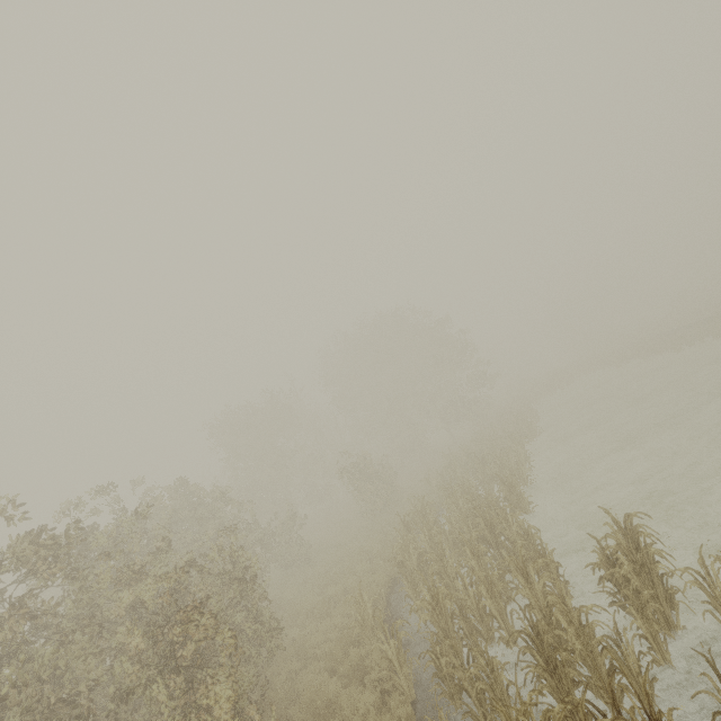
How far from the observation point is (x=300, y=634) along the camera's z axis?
10.8 metres

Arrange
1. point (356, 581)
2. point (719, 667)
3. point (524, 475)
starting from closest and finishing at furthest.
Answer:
point (719, 667) → point (356, 581) → point (524, 475)

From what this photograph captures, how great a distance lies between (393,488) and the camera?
22.4 metres

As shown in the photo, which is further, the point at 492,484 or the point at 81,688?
the point at 492,484

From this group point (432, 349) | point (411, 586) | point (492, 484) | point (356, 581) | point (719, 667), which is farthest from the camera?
point (432, 349)

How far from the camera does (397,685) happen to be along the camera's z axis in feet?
23.4

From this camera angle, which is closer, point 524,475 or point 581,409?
point 524,475

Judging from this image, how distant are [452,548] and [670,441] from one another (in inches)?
403

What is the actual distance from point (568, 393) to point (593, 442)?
1892cm

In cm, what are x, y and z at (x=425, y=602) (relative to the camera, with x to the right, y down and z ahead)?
(131, 489, 730)

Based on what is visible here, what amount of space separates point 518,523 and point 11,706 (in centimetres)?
1032

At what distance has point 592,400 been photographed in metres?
27.8

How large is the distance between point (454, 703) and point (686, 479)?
10.3m

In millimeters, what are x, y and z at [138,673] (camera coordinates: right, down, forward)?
(-3918, 5505, 6348)

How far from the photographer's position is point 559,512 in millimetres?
12914

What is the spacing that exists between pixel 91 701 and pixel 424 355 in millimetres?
30915

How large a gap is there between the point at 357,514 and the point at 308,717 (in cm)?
1635

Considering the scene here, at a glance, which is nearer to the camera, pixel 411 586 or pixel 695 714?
pixel 695 714

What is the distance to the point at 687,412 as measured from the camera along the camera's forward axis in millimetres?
16516

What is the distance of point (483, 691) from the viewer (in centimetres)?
573

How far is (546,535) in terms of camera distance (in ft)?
38.1
